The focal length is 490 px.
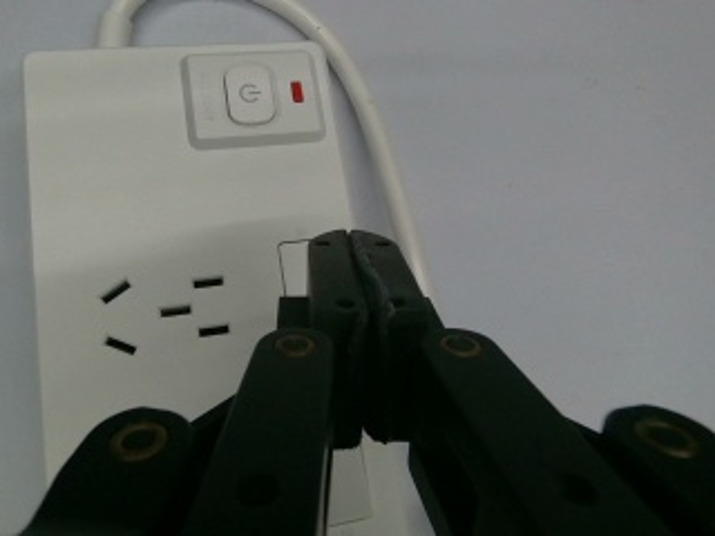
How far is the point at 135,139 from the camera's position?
0.13m

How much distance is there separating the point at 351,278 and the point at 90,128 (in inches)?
3.43

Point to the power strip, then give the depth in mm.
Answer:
(144,202), 124 mm

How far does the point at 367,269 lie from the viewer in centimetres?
9.2

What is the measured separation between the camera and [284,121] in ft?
0.45

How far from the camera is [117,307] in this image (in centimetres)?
11.7

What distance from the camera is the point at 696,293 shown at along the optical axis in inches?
7.47

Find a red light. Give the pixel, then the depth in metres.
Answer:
(296, 92), 0.138 metres

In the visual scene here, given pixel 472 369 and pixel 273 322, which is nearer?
pixel 472 369

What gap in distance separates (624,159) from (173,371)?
17.9cm

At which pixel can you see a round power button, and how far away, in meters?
(249, 94), 0.134 meters

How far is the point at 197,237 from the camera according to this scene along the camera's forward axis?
4.93 inches

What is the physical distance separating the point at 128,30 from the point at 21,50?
0.04m

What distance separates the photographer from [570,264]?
0.18 meters

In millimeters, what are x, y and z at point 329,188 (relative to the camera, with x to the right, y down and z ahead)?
(-8, -22, 137)

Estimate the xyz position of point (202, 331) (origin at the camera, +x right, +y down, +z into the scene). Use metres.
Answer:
(-0.040, 0.016, 0.121)

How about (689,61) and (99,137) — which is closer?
(99,137)

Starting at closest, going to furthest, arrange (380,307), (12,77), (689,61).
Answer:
(380,307)
(12,77)
(689,61)

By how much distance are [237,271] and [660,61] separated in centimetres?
19.4

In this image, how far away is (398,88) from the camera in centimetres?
17.6
